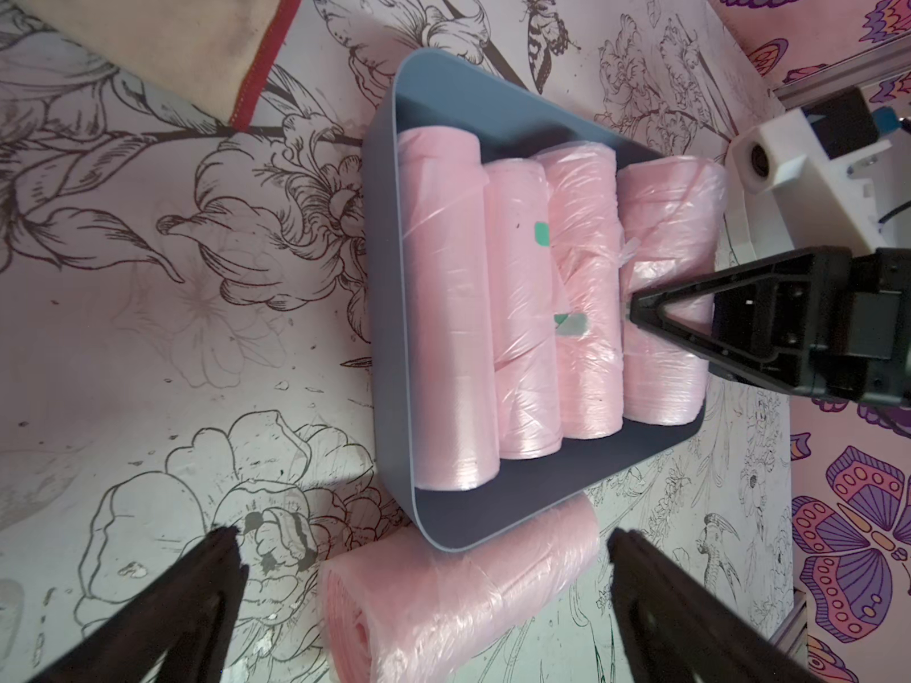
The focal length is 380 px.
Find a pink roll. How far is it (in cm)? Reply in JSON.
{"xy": [418, 605], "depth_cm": 13.4}
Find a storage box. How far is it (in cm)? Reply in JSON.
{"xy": [440, 93], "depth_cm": 16.8}
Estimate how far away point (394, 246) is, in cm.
14.3
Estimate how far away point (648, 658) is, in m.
0.081
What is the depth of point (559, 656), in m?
0.247
